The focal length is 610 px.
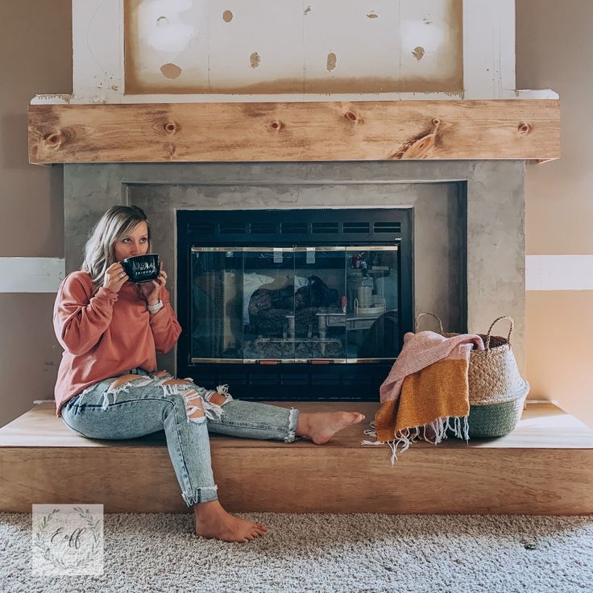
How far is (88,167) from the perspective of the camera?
2.36 meters

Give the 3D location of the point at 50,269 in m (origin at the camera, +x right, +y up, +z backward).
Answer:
(-0.98, 0.11, -2.45)

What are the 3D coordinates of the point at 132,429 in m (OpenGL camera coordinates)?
(-0.50, -0.41, -1.89)

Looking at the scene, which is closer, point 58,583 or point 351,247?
point 58,583

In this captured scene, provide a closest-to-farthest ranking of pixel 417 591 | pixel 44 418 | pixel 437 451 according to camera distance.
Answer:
pixel 417 591, pixel 437 451, pixel 44 418

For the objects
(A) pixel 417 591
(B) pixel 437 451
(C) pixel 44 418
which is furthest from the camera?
(C) pixel 44 418

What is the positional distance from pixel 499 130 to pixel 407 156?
0.36m

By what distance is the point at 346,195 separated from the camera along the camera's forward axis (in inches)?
95.5

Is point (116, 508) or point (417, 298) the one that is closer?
point (116, 508)

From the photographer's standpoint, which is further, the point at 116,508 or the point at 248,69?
the point at 248,69

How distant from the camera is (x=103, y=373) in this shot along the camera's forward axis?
1.94m

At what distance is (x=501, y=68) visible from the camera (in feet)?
7.68

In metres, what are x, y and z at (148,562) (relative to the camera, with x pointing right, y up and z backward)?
(-0.39, -0.70, -1.61)

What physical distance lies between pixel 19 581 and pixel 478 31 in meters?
2.34

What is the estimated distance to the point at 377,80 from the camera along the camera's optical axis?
2.35m

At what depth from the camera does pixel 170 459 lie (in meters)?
1.89

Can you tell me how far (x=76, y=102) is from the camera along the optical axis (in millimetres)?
2359

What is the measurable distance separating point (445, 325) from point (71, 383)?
1.42 metres

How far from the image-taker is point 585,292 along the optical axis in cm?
244

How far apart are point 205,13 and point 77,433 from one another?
1607 mm

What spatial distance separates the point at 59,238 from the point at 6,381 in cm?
62

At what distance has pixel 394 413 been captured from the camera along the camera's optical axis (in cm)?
201

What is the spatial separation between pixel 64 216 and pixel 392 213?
1.29m
